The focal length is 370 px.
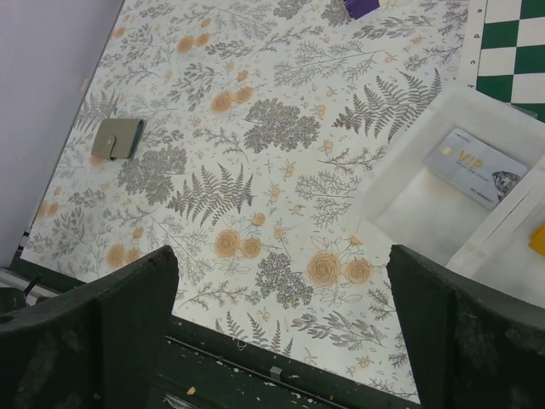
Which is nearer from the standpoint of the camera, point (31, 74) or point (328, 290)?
point (328, 290)

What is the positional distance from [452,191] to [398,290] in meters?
0.30

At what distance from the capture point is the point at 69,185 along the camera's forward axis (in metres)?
0.72

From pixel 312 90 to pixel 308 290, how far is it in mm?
280

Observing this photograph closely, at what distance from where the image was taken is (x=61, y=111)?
847mm

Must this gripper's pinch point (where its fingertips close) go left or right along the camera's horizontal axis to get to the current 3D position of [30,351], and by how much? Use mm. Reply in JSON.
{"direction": "left", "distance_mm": 47}

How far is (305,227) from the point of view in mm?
465

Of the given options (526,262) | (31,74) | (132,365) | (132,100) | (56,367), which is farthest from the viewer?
(31,74)

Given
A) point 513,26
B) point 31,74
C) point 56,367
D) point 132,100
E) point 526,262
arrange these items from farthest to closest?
point 31,74 > point 132,100 > point 513,26 > point 526,262 > point 56,367

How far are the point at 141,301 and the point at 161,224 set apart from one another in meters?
0.48

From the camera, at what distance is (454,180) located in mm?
387

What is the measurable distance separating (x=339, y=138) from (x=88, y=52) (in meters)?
0.72

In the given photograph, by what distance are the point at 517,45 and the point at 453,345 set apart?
454mm

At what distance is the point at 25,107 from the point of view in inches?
30.86

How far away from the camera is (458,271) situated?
0.30 meters

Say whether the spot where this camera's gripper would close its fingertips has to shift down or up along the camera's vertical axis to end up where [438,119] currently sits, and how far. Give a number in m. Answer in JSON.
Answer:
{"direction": "up", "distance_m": 0.105}

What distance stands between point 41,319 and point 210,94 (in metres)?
0.58

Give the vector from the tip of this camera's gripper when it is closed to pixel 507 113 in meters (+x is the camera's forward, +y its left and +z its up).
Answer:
(0.178, -0.210, 0.103)

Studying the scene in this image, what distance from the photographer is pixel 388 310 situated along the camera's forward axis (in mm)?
389

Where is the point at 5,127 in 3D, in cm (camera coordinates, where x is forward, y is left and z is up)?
(75.8, 54.0, 15.6)

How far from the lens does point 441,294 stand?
0.320ft

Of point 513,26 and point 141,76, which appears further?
point 141,76

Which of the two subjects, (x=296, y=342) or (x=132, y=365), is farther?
(x=296, y=342)

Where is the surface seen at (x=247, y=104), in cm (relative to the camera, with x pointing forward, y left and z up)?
(57.5, 3.8, 15.5)

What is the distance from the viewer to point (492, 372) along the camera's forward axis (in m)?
0.07

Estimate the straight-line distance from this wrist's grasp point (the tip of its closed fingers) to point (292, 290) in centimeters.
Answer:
31.0

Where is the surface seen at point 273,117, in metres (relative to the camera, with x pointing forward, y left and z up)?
(0.543, -0.002, 0.128)
